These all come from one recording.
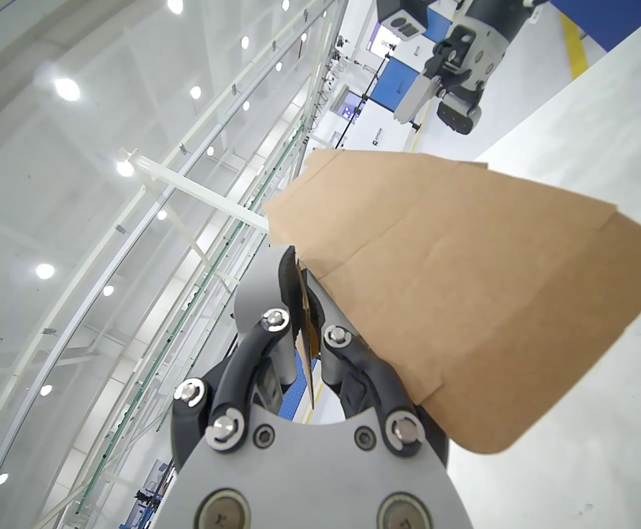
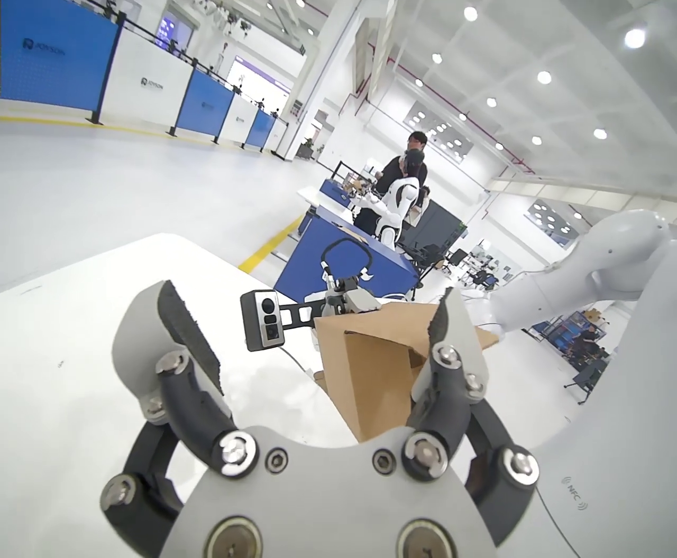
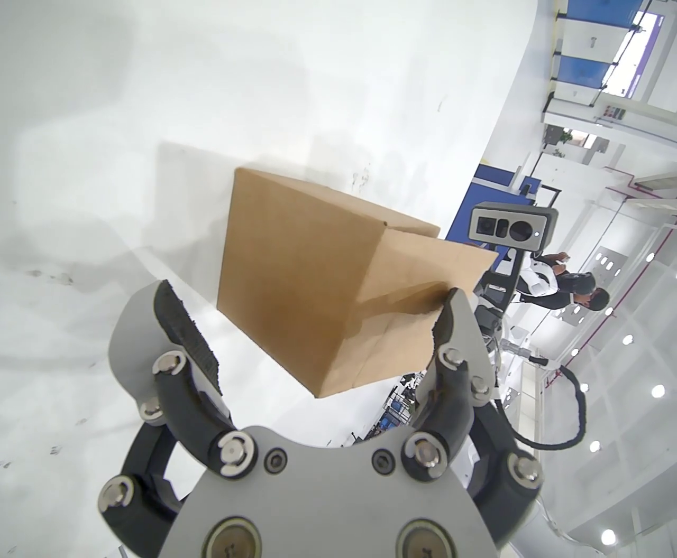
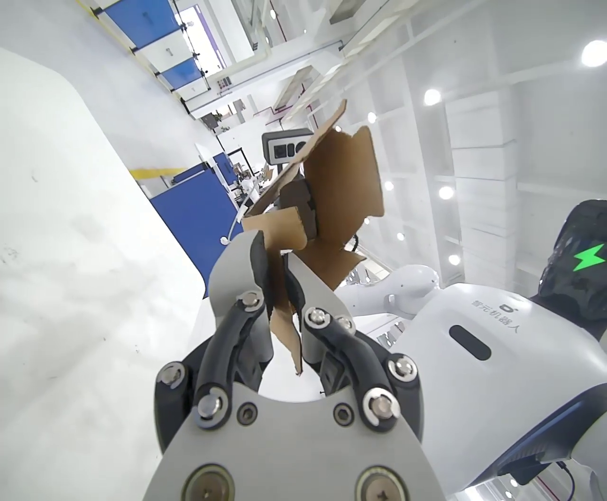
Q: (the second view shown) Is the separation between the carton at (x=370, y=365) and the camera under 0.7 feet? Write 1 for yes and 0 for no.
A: 1
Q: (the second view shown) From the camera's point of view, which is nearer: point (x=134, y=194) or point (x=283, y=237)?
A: point (x=134, y=194)
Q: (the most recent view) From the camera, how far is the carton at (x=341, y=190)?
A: 0.5 feet
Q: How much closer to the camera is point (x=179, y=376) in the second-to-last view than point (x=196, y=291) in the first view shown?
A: 18.4 feet
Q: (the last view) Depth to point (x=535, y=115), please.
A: 7.7 feet
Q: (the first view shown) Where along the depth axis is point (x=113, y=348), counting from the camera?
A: 15.2 feet
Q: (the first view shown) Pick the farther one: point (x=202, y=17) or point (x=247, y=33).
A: point (x=247, y=33)
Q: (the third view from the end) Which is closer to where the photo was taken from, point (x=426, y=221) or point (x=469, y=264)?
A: point (x=426, y=221)
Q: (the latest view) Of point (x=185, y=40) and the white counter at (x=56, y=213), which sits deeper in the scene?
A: point (x=185, y=40)
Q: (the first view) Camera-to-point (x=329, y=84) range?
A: 19.5 feet
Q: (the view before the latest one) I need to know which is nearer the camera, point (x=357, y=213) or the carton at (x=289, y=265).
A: point (x=357, y=213)
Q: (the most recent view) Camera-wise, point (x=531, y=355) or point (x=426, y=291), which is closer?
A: point (x=531, y=355)
